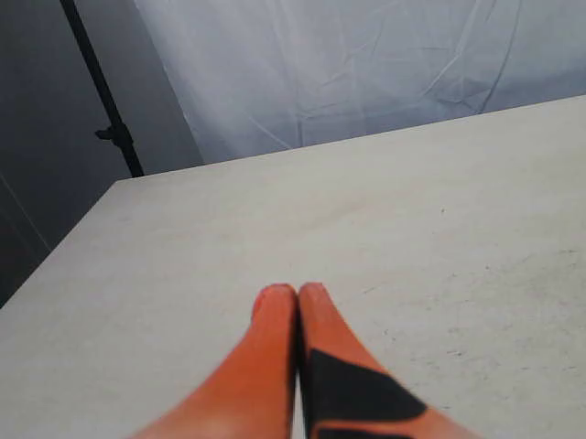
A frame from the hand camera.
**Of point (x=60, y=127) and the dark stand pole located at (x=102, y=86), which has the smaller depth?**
The dark stand pole located at (x=102, y=86).

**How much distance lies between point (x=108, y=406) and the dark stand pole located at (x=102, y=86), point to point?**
About 500 mm.

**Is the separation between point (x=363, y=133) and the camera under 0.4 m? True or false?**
False.

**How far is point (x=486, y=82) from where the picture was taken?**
About 661 mm.

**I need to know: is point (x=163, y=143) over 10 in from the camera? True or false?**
True.

